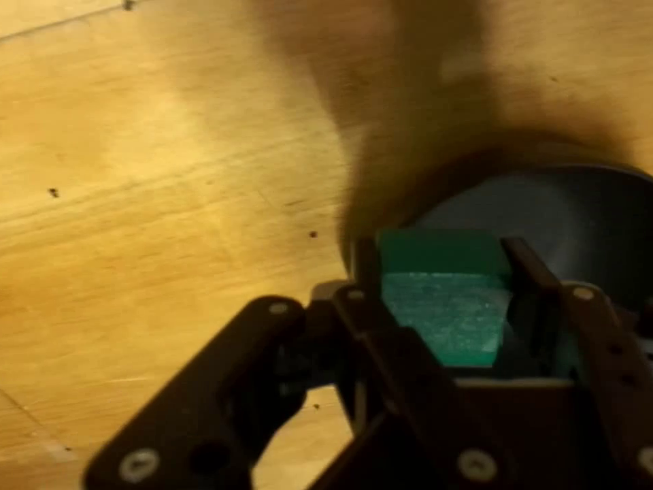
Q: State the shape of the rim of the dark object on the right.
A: Round and curved.
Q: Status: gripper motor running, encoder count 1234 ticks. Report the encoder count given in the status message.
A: The encoder count is 1234 ticks.
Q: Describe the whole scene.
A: A dark gripper holds a green block between its jaws above a light wooden surface. A dark, rounded bowl-like object sits beneath the block on the right, and shadows fall across the wood. A few small dark specks are scattered on the surface.
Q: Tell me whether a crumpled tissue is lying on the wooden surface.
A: No, there isn't one.
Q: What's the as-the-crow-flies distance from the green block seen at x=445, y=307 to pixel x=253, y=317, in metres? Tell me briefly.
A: Around 0.060 metres, point to point.
